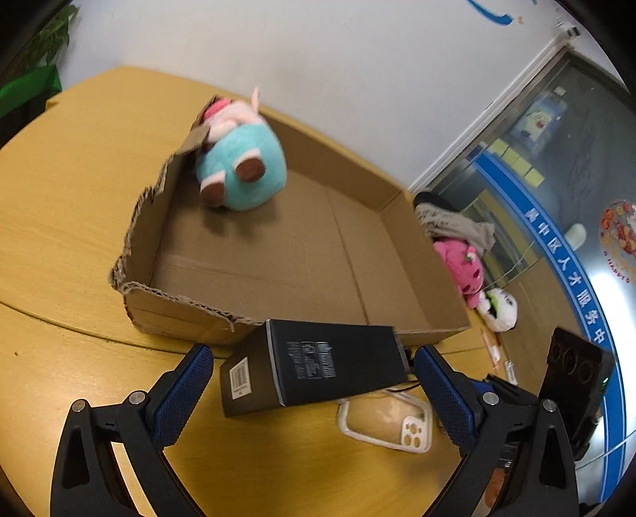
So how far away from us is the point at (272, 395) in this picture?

99 mm

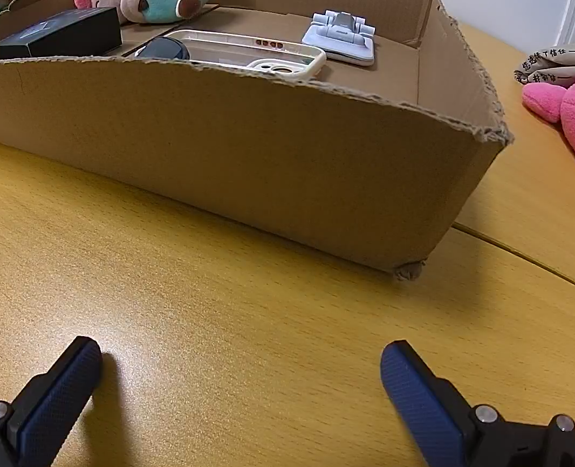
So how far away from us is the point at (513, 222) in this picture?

174 mm

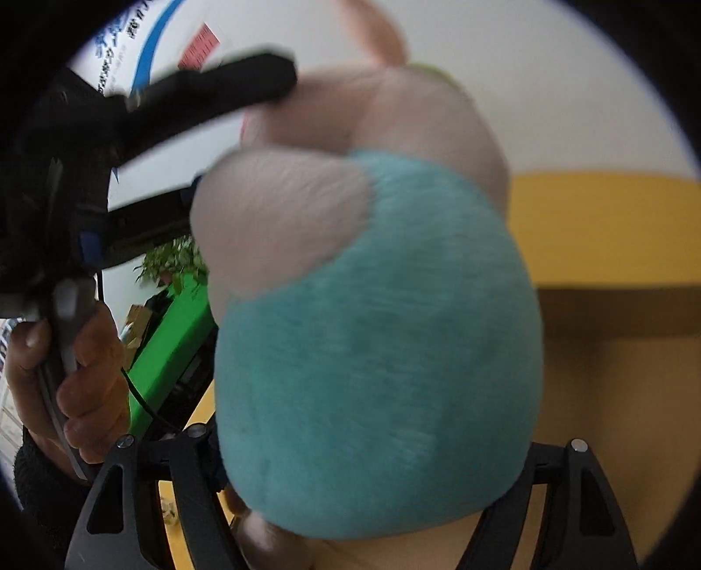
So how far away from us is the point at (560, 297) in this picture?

228 mm

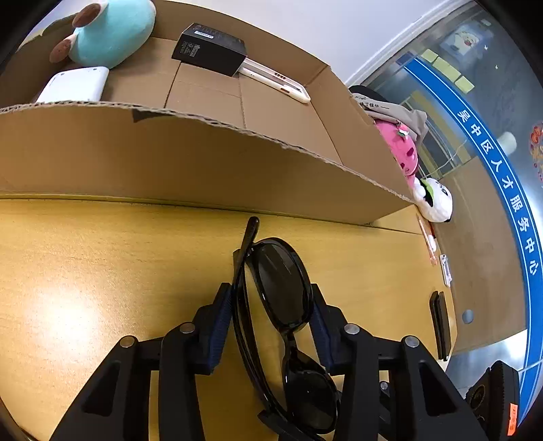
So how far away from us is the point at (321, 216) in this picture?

200 mm

